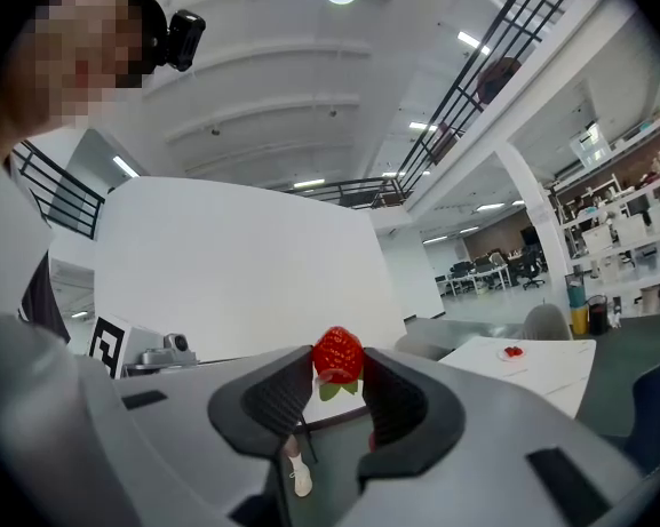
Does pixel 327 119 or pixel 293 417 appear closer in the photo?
pixel 293 417

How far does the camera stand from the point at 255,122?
350.7cm

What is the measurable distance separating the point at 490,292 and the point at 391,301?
5.23 m

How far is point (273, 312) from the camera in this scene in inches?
49.77

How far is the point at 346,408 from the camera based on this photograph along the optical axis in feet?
4.51

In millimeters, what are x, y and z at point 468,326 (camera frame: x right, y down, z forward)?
(2537, 1166, 2512)

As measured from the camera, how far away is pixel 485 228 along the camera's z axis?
4.88m

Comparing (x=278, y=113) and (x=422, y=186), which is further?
(x=278, y=113)

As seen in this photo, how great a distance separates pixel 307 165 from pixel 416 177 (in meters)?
3.67

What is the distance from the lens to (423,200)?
306.5cm

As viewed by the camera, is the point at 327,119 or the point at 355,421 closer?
the point at 355,421

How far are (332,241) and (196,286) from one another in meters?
1.21

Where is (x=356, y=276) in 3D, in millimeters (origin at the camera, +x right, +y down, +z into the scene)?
(245, 118, 1589)

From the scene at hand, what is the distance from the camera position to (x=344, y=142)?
4.71 meters

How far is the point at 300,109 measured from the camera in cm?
343.0

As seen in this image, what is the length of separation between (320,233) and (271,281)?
634 millimetres

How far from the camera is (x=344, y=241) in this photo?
167.2 cm

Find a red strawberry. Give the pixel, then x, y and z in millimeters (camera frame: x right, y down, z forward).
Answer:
[338, 356], at (4, 58, 100)
